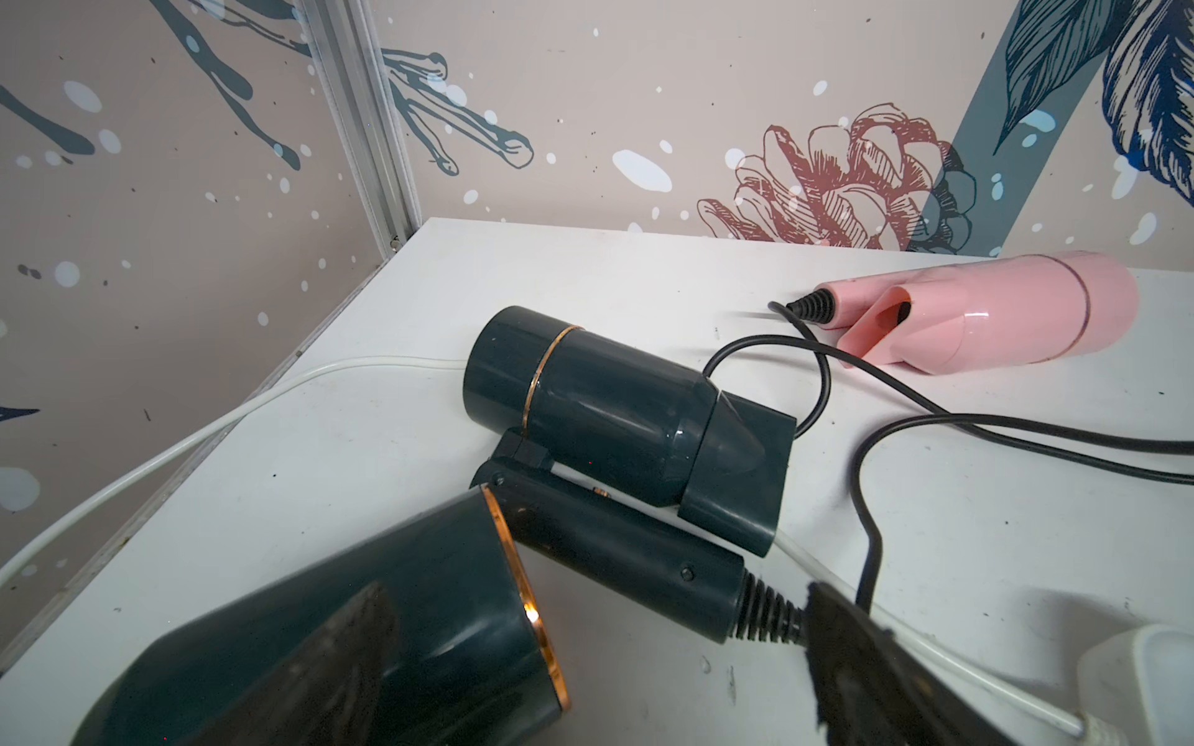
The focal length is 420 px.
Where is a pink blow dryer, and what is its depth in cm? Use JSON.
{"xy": [1026, 309], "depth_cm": 24.6}
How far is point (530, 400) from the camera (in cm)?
19.6
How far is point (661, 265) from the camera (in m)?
0.39
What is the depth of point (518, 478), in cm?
18.9
